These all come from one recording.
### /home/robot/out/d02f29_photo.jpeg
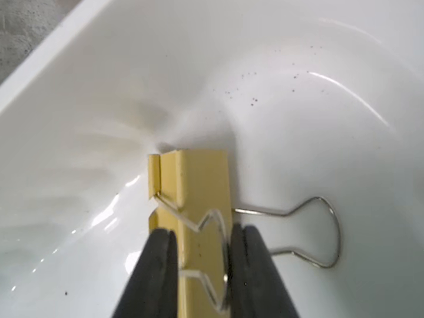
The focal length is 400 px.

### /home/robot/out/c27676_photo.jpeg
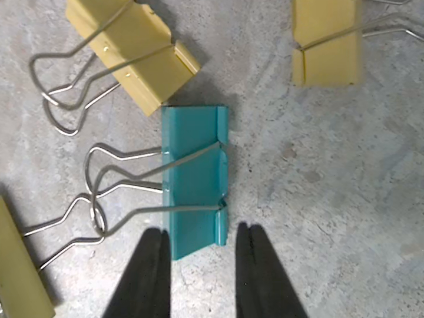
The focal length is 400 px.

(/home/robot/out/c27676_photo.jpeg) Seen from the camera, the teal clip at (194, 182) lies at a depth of 15.7 cm.
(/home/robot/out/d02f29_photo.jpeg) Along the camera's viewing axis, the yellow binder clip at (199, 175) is 10.3 cm out.
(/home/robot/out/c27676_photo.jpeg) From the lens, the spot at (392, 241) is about 17.0 cm away.
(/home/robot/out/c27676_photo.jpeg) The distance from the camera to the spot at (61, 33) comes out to 15.5 cm.
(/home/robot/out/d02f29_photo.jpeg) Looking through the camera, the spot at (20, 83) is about 8.7 cm away.
